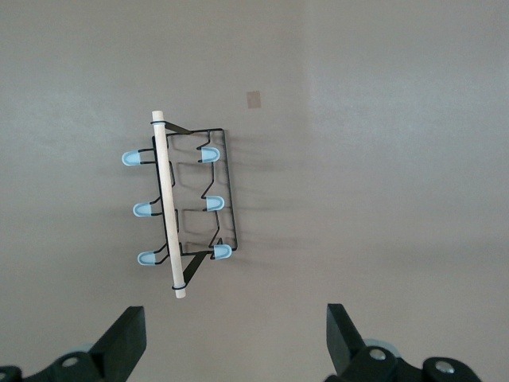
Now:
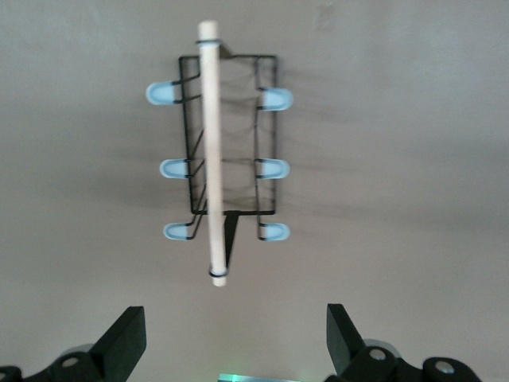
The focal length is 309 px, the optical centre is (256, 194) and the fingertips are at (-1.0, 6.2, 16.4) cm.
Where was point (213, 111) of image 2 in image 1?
[164, 165]
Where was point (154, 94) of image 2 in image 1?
[127, 159]
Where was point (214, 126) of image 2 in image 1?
[165, 174]
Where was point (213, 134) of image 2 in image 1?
[164, 180]
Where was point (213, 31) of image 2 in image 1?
[161, 115]
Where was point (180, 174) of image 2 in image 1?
[148, 213]
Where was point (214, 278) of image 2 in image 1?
[176, 291]
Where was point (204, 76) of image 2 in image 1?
[157, 143]
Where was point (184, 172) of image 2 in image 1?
[150, 211]
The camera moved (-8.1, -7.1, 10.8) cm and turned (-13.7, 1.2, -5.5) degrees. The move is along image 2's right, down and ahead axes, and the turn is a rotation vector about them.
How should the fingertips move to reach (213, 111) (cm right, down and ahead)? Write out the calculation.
Same point in image 1: (164, 165)
Lens distortion: small
Corrected for the turn = (164, 165) rotated by (13.7, -1.2, 5.5) degrees = (159, 77)
Shift in x = 159 - 213 = -54 px
Pixels from centre = 159 - 256 = -97 px
Depth = (focal length * move right - pixels from centre * move ahead) / shift = (309 * (-8.1) - (-97) * 10.8) / (-54) = (-2502.9 - (-1047.6)) / (-54) = -1455.3 / (-54) = 26.9 cm
Right of the camera = (x - centre x) * depth / focal length = (213 - 256) * 26.9 / 309 = -3.7 cm
Down from the camera = (y - centre y) * depth / focal length = (111 - 194) * 26.9 / 309 = -7.2 cm
From the fingertips = (right, down, depth) - fingertips = (-3.7, -7.2, 26.9) - (-1.0, 6.2, 16.4) = (-2.7, -13.4, 10.5) cm
Between the fingers? no
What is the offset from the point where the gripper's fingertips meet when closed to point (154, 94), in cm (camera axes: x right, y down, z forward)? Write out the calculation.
Same point in image 1: (127, 159)
Lens distortion: small
Corrected for the turn = (127, 159) rotated by (13.7, -1.2, 5.5) degrees = (119, 66)
Shift in x = 119 - 154 = -35 px
Pixels from centre = 119 - 256 = -137 px
Depth = (focal length * move right - pixels from centre * move ahead) / shift = (309 * (-8.1) - (-137) * 10.8) / (-35) = (-2502.9 - (-1479.6)) / (-35) = -1023.3 / (-35) = 29.2 cm
Right of the camera = (x - centre x) * depth / focal length = (154 - 256) * 29.2 / 309 = -9.6 cm
Down from the camera = (y - centre y) * depth / focal length = (94 - 194) * 29.2 / 309 = -9.4 cm
From the fingertips = (right, down, depth) - fingertips = (-9.6, -9.4, 29.2) - (-1.0, 6.2, 16.4) = (-8.6, -15.6, 12.8) cm
Between the fingers? no
